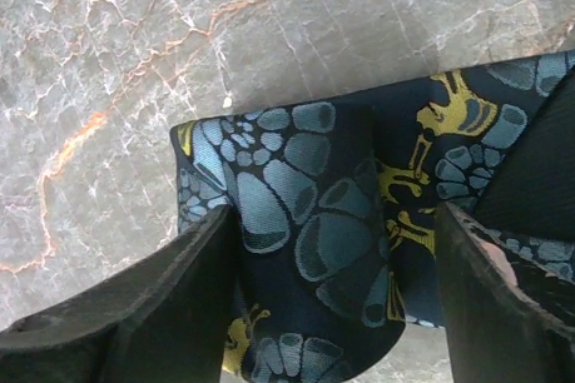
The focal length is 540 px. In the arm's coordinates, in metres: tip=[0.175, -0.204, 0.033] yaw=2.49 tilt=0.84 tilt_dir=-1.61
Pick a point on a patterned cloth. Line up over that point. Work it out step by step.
Patterned cloth: at (336, 170)
Spot straight below the gripper: (335, 218)
Gap right in the image ≈ 0.010 m
Gap up in the image ≈ 0.018 m
Image right, in the arm's axes = (cos(yaw), sin(yaw)) = (cos(2.49), sin(2.49)) = (-0.795, 0.606)
Image up, in the arm's axes = (-sin(yaw), cos(yaw)) = (-0.606, -0.795)
Move = gap right * image right + gap up * image up = 0.010 * (-0.795, 0.606) + 0.018 * (-0.606, -0.795) = (-0.019, -0.008) m
Target = tip + move = (0.175, -0.204) + (-0.019, -0.008) = (0.156, -0.212) m
Length of the move = sqrt((-0.019)^2 + (-0.008)^2) = 0.021 m
Lined up already (within 0.02 m)? 0.021 >= 0.02, so no
